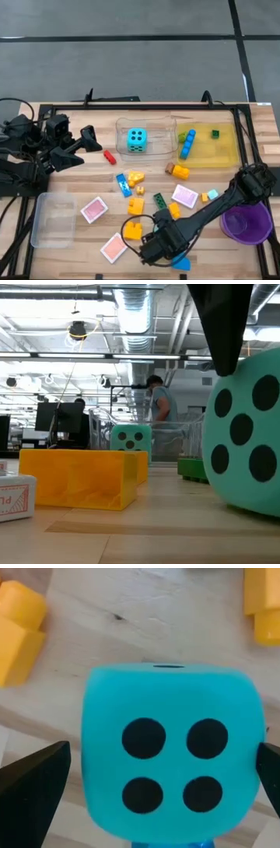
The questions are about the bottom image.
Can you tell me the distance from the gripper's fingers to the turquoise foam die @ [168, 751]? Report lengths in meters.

0.007m.

